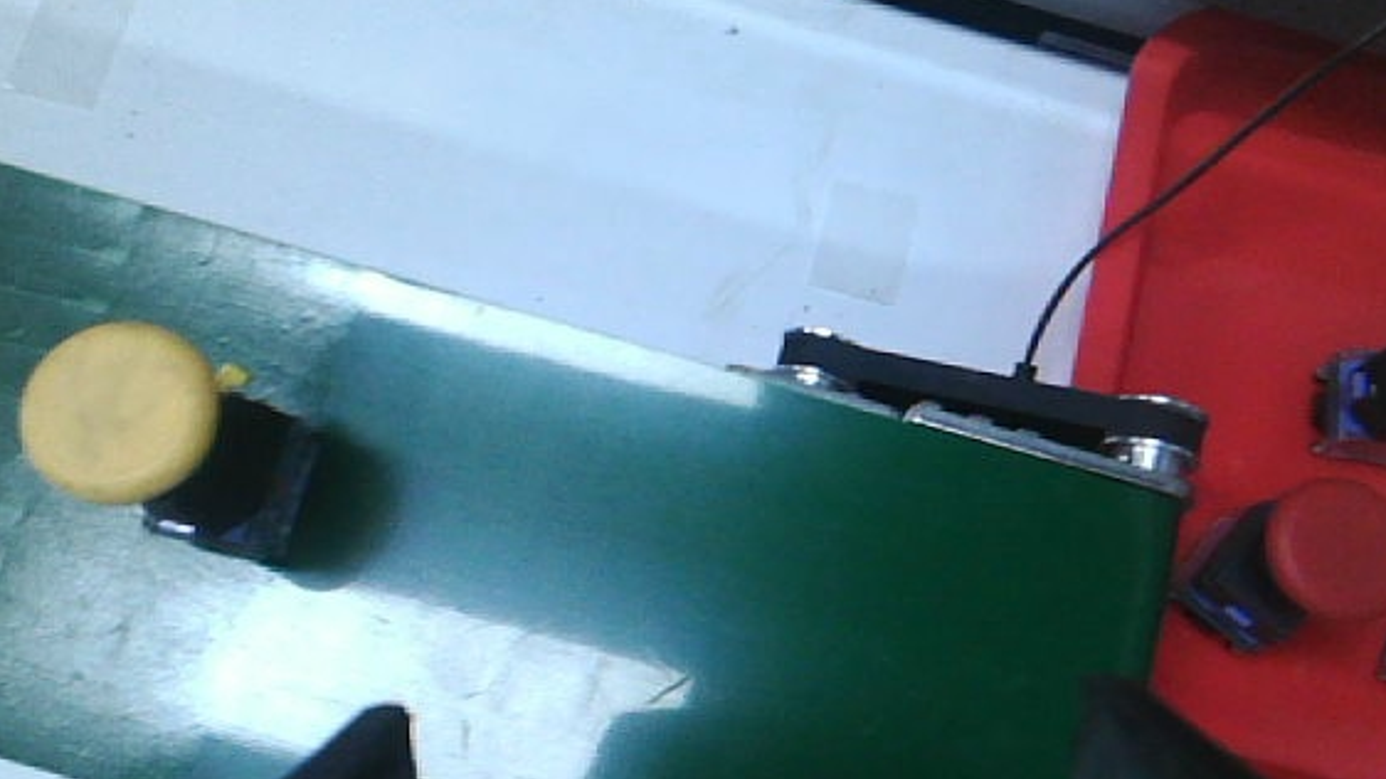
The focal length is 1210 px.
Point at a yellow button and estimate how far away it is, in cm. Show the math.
Pixel: (122, 398)
Edge pixels: (119, 324), (119, 501)
Size in the image = 501 − 324 = 177 px
Physical size ≈ 3.4 cm
Distance = focal length × physical size / size in the image = 1210 × 3.4 / 177 = 23.2 cm
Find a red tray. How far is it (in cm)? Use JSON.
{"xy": [1382, 200], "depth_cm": 41.7}
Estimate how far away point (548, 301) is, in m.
0.399
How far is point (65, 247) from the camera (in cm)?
32.0
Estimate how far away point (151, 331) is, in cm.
23.5
